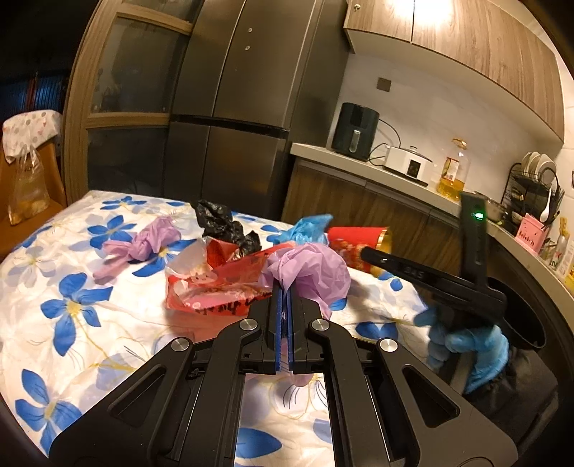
### please estimate depth for the surface at <328, 115>
(in centimetres)
Depth: 114.6 centimetres.

### Which has more distance from the camera: the surface at <143, 271> or the surface at <336, 73>?
The surface at <336, 73> sits farther back.

### What distance separates the surface at <323, 126> from the camera? (in centimetres)
Looks like 114.2 centimetres.

### Check whether the surface at <420, 109> lies at a greater depth than the surface at <460, 183>.
Yep.

### Kindly provide the distance between the surface at <460, 183> and the surface at <143, 271>. (in centimetres)
Estimated: 133.7 centimetres.

### Measure the straight-line distance from the surface at <420, 109> to the surface at <328, 115>. (in centimetres)
61.0 centimetres or so.

### How much distance separates the camera from the surface at <441, 134>? (in centimetres)
100.9 centimetres or so.

